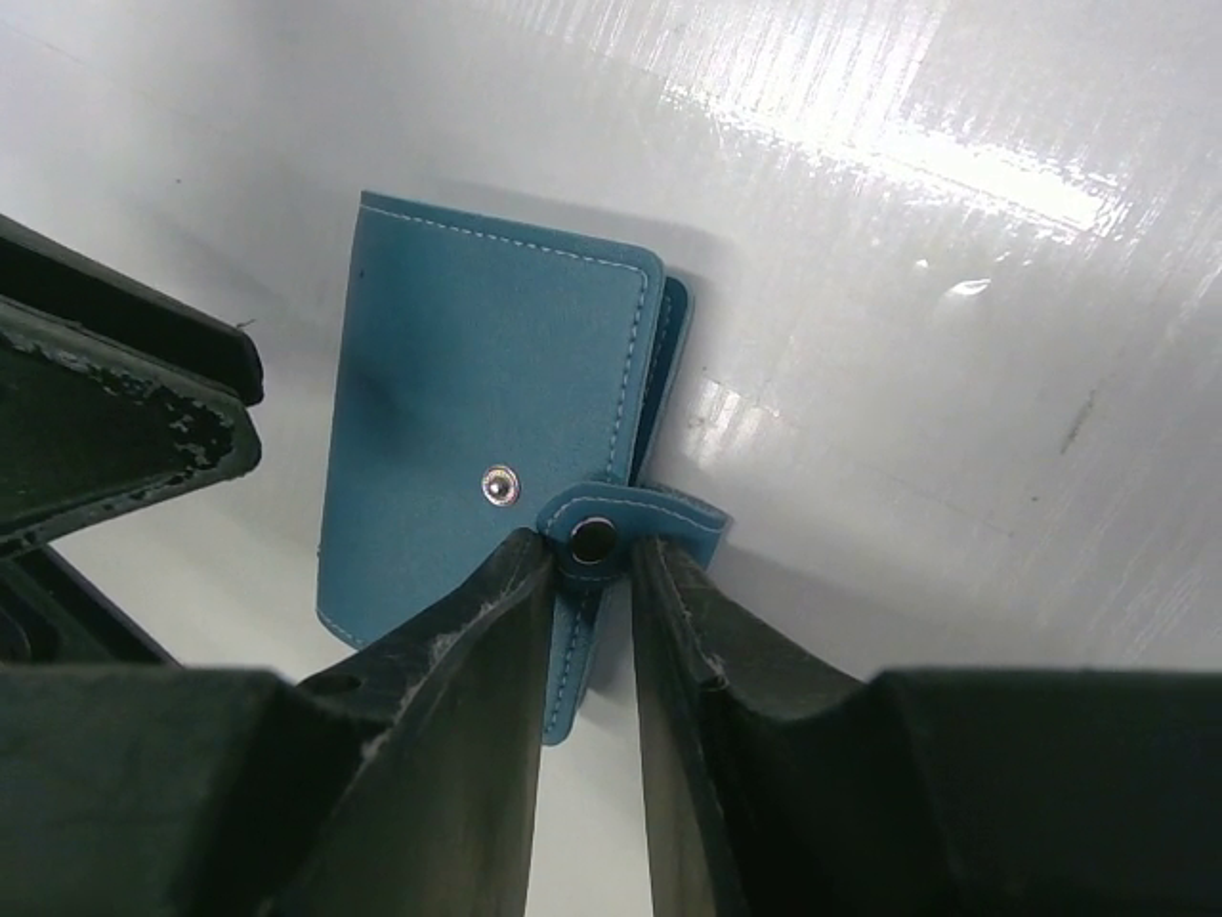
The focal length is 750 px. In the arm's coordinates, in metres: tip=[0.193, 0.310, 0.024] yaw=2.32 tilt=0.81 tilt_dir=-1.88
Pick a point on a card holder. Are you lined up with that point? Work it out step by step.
Card holder: at (510, 348)
Spot straight below the gripper: (596, 554)
Gap right in the image ≈ -0.018 m
Gap up in the image ≈ 0.040 m
Image right, in the arm's axes = (cos(yaw), sin(yaw)) = (cos(2.32), sin(2.32)) = (-0.681, 0.732)
Image up, in the arm's axes = (-sin(yaw), cos(yaw)) = (-0.732, -0.681)
Move = gap right × image right + gap up × image up = -0.018 × (-0.681, 0.732) + 0.040 × (-0.732, -0.681) = (-0.017, -0.040) m
Target = tip + move = (0.193, 0.310) + (-0.017, -0.040) = (0.176, 0.270) m
Length of the move = √((-0.017)² + (-0.040)²) = 0.043 m
Lined up (within 0.02 m)? 0.043 ≥ 0.02, so no
